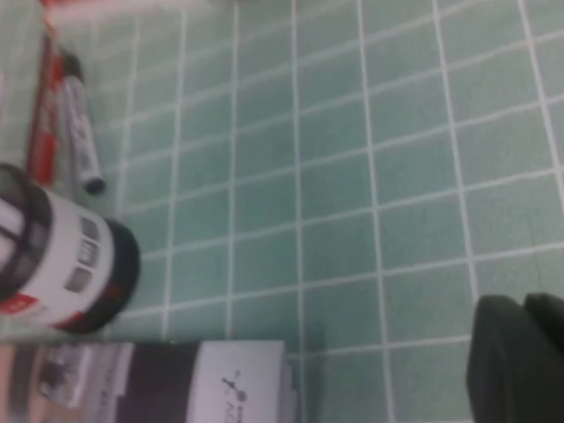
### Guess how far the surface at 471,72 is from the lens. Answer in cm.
36.1 centimetres

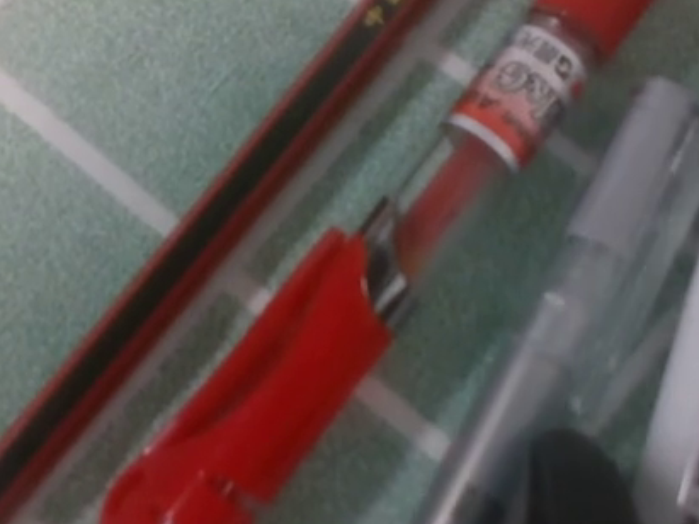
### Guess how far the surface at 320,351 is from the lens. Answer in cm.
12.0 centimetres

